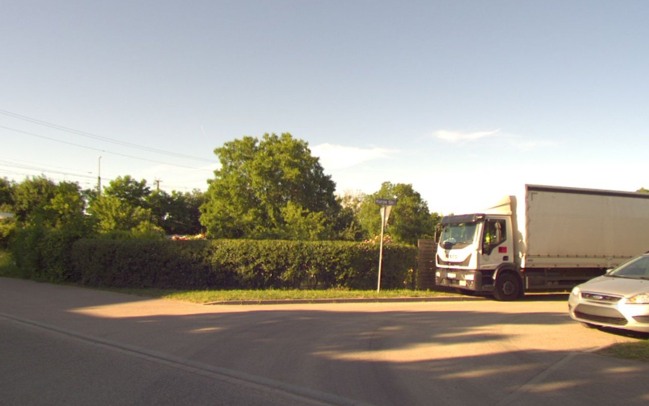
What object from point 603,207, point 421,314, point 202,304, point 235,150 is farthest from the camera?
point 235,150

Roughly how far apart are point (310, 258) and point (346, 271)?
136 cm

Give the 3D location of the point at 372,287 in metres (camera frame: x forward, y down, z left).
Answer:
(16.88, 2.80, -1.62)

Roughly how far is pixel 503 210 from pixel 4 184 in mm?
64431

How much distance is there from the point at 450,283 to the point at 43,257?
15709mm

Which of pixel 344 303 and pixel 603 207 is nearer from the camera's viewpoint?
pixel 344 303

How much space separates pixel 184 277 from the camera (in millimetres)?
16335

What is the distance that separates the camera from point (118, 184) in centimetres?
7647

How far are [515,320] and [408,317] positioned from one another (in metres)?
2.23

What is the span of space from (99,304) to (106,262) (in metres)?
3.53

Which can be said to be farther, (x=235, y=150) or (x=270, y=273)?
(x=235, y=150)

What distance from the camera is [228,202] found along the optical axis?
1998 inches

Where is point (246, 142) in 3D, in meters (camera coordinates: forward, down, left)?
(54.68, -6.53, 8.58)

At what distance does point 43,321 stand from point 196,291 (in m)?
6.12

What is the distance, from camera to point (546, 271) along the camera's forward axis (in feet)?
52.4

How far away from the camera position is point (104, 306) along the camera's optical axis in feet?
43.7

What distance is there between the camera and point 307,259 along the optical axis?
16145 mm

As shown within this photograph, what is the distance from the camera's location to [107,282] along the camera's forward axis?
1706cm

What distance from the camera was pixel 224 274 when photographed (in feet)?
52.7

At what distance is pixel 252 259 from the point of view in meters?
16.0

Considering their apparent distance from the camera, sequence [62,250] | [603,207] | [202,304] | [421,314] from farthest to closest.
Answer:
[62,250], [603,207], [202,304], [421,314]

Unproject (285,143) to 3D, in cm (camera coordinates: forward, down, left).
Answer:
(5401, -627, 430)

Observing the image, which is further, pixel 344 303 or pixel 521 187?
pixel 521 187
